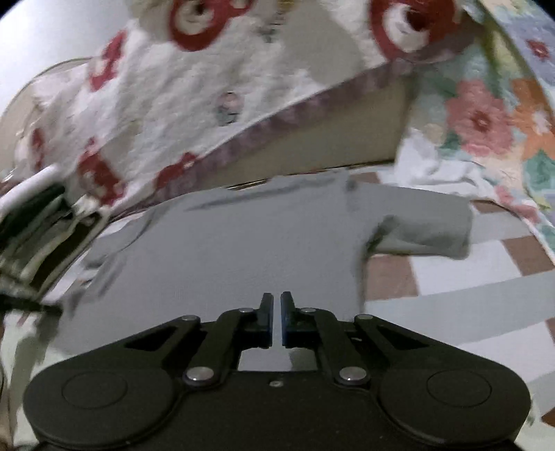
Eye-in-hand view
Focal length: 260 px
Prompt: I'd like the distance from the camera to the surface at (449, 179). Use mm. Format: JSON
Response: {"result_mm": 371}

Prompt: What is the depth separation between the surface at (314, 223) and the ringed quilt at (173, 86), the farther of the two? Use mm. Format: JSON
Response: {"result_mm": 127}

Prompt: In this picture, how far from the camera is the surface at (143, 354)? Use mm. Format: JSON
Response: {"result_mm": 61}

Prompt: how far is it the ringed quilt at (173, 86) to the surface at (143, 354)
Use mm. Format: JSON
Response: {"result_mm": 634}

